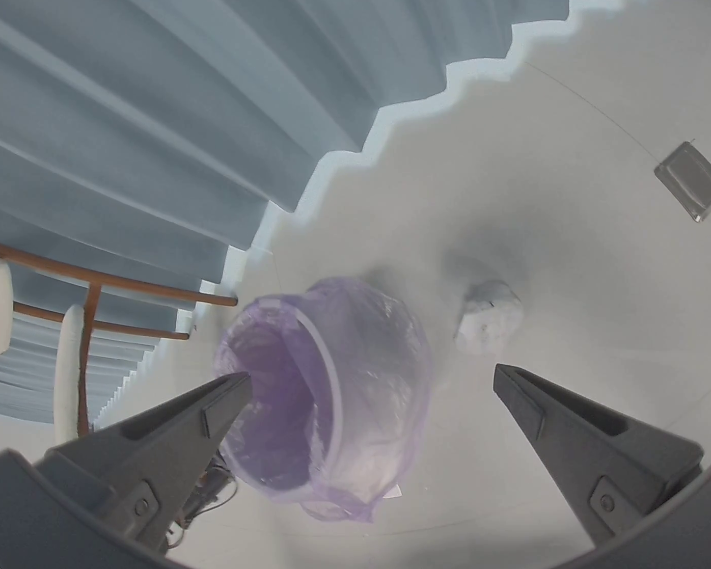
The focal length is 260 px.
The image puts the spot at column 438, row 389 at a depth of 40.5 cm.
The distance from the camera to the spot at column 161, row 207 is 49.0 cm.
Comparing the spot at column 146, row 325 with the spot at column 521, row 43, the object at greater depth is the spot at column 146, row 325.
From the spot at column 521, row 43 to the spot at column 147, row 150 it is 86.0 cm.
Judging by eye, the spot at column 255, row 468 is 27.0 cm from the camera.
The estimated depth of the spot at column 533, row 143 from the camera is 36.6 cm.
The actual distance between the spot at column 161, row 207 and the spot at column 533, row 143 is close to 76.3 cm.
